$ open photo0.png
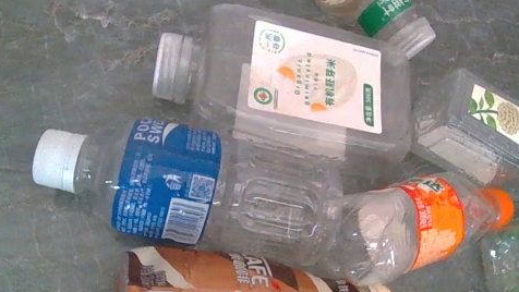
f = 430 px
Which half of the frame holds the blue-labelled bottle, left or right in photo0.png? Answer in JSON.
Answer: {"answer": "left"}
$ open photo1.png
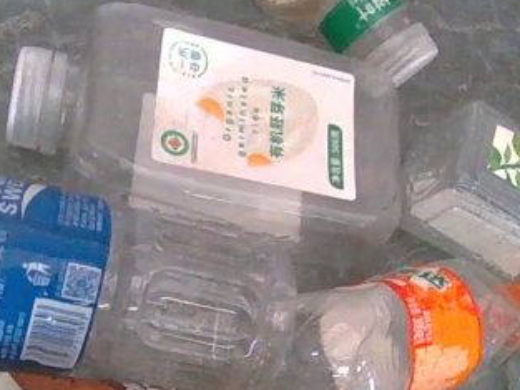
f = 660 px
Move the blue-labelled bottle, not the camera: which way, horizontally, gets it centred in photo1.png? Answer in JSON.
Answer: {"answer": "right"}
